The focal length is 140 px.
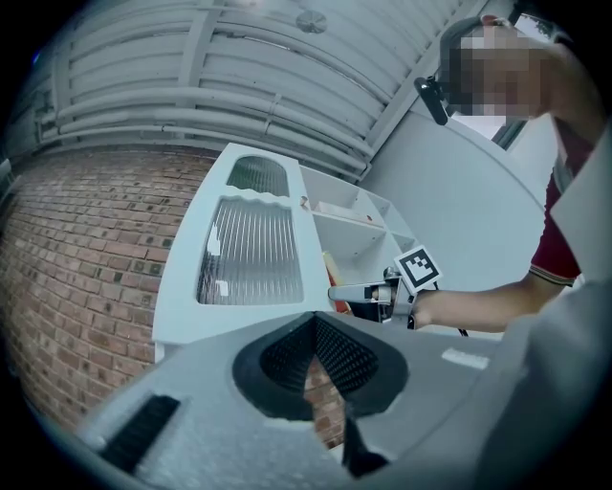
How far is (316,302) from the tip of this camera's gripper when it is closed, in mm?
155

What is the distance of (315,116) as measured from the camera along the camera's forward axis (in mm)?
1153

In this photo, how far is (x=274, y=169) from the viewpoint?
1.550 feet

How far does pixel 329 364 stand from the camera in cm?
8.5

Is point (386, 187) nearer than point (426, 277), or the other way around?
point (426, 277)

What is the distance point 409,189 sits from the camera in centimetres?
107.9

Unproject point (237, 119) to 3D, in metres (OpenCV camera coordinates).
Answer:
(-0.506, -0.896, 0.784)

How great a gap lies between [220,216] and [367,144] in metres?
1.612

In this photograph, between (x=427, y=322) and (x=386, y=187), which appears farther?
(x=386, y=187)

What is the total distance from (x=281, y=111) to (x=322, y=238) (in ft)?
3.240

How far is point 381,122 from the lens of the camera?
3.847 ft

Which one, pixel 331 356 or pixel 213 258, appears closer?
pixel 331 356

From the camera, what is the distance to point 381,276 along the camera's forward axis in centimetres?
59.6

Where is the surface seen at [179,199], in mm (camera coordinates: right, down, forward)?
(-658, -226, 577)

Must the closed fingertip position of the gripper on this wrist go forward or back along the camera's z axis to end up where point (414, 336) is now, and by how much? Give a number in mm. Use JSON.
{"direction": "back", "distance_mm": 51}

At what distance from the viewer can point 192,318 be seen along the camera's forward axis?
6.26 inches

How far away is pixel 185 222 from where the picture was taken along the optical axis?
0.225 meters

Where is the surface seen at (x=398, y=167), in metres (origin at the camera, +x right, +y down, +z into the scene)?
(0.877, -0.746, 1.175)

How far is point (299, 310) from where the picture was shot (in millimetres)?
234

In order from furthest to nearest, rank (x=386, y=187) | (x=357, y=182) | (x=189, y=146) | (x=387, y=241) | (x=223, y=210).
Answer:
(x=357, y=182) → (x=386, y=187) → (x=189, y=146) → (x=387, y=241) → (x=223, y=210)

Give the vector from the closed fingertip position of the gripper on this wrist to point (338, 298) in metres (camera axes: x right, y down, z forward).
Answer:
(0.047, 0.048, 0.144)

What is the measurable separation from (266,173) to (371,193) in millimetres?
638

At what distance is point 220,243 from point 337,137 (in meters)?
1.228

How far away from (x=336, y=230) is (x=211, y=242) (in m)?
0.397

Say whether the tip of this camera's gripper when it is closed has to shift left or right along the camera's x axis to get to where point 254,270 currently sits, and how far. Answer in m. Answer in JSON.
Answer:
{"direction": "left", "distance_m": 0.104}

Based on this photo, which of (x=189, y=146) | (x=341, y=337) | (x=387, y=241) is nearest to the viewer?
(x=341, y=337)

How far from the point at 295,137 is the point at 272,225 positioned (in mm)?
1024
